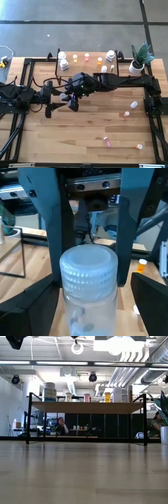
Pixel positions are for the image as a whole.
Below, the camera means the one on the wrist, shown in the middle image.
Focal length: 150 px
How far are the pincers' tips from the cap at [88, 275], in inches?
1.1 in
